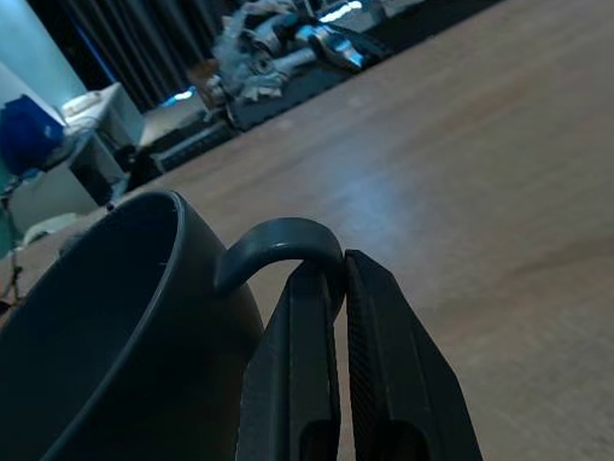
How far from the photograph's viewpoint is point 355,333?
3.46 inches

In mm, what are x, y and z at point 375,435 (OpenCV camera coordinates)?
(9, 27, 68)

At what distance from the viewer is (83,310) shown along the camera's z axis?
16.1 centimetres

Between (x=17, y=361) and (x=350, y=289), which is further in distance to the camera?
(x=17, y=361)

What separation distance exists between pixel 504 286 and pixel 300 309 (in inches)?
6.97

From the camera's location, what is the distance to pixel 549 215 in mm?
262

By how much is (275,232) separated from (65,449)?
53 millimetres

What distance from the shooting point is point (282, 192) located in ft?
1.385

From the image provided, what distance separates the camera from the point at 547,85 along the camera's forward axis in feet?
1.270

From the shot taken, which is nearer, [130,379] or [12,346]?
[130,379]

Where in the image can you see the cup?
(75, 369)

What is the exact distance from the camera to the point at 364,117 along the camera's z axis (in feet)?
1.597

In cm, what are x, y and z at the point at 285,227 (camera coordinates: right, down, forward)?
(-0.5, -0.1, 10.3)

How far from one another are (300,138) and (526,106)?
220 millimetres

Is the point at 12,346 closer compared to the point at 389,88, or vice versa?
the point at 12,346

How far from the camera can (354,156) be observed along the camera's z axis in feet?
1.396

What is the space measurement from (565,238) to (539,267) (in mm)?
23

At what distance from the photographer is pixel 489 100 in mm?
411
